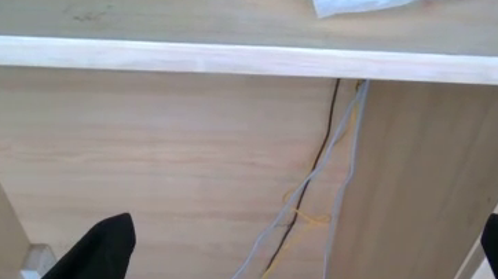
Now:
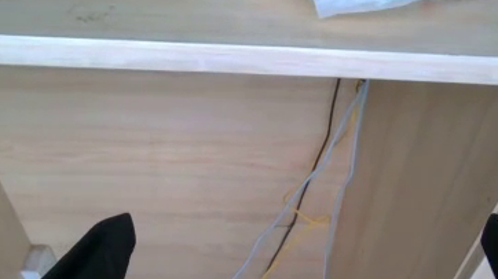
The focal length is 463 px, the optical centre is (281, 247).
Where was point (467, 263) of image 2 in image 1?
[467, 263]
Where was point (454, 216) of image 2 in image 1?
[454, 216]
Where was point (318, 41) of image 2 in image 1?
[317, 41]
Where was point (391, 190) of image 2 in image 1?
[391, 189]
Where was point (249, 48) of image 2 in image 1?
[247, 48]
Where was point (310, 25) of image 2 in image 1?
[308, 25]
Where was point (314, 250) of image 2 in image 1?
[314, 250]
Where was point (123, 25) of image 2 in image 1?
[119, 25]
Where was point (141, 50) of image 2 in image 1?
[137, 50]
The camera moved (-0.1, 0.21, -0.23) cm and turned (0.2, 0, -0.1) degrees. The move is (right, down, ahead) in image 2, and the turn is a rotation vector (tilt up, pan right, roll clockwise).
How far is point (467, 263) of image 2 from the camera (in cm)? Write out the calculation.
Match in image 1: (467, 263)
Lens distortion: small
With the camera's turn undone = (467, 263) rotated by (-0.2, 0, 0.1) degrees = (467, 265)
Shift in y = 265 - 263 = 2 px, too small to triangulate
Depth by eye ≈ 45.4 cm
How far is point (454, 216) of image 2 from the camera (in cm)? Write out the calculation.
Match in image 1: (454, 216)
Lens distortion: small
With the camera's turn undone = (454, 216) rotated by (-0.2, 0, 0.1) degrees = (454, 218)
Shift in y = 218 - 216 = 2 px, too small to triangulate
Depth by eye ≈ 48.1 cm
